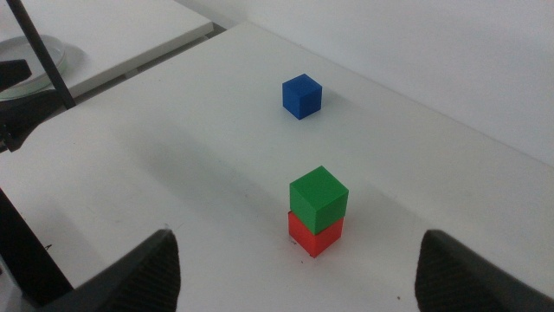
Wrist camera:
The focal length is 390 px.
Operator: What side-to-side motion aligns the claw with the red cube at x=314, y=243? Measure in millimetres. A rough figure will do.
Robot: Right 40 millimeters
